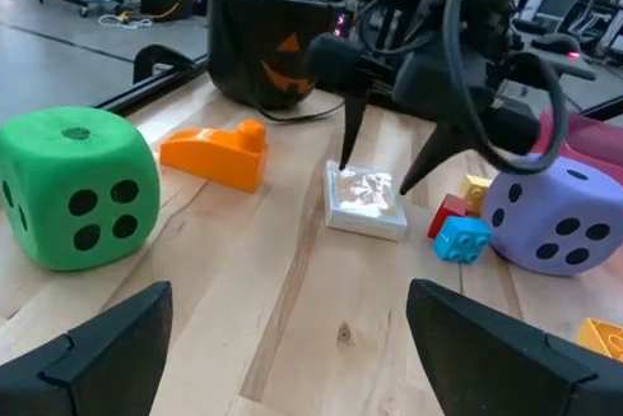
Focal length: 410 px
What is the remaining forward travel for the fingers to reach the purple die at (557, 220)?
205 millimeters.
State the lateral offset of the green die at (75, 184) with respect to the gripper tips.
Left by 109 millimeters.
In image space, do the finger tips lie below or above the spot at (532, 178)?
Below.
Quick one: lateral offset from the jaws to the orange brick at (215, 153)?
Left by 47 millimeters.
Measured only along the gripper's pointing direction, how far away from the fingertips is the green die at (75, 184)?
120 millimeters.
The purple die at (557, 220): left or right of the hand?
Right.
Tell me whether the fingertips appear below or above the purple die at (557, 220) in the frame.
Below.
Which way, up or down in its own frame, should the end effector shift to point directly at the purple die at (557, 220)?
Down.
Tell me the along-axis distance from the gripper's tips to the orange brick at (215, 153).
261 millimeters.
